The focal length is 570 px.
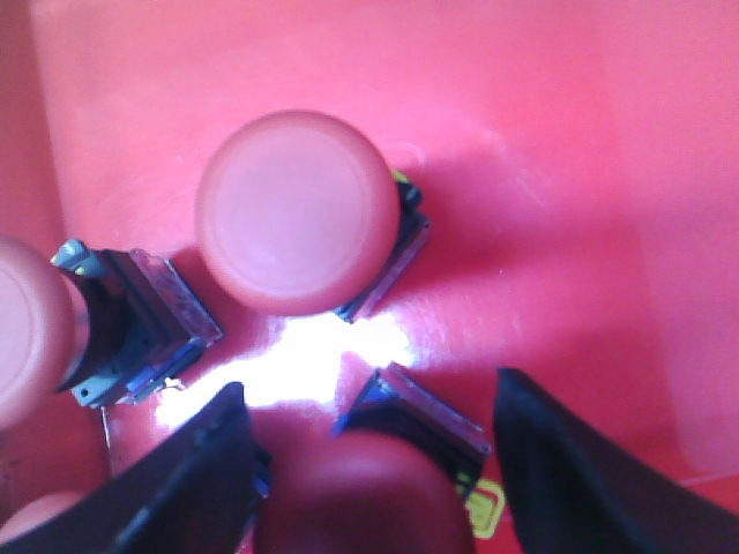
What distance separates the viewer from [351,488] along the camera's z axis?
95mm

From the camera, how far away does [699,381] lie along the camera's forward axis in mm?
163

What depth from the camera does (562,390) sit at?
0.548 ft

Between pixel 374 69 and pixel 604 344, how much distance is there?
4.37 inches

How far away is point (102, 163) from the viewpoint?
0.195 m

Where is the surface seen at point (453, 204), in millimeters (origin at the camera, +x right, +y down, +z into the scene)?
(27, -18, 178)

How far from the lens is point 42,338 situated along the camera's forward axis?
109mm

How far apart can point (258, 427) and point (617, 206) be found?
0.129 metres

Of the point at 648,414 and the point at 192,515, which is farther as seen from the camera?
the point at 648,414

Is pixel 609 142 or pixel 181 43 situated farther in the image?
pixel 181 43

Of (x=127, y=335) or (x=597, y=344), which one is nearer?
(x=127, y=335)

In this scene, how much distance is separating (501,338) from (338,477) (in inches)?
3.49

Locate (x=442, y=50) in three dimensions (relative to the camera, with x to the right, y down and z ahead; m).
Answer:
(0.025, -0.068, 0.183)

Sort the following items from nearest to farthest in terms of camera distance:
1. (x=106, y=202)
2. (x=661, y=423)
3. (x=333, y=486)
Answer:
(x=333, y=486) → (x=661, y=423) → (x=106, y=202)

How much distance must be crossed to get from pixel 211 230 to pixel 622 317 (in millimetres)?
123

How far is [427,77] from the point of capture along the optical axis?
0.600 ft

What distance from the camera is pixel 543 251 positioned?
17.2 cm

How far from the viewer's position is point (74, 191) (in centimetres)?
19.5

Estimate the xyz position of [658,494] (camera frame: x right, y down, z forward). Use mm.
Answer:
(36, 28, 71)

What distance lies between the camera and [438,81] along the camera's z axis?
18.2 centimetres

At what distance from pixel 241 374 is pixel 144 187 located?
0.071 meters

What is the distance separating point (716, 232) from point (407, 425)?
0.108m

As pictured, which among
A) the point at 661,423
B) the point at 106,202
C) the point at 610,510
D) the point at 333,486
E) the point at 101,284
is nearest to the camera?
the point at 610,510
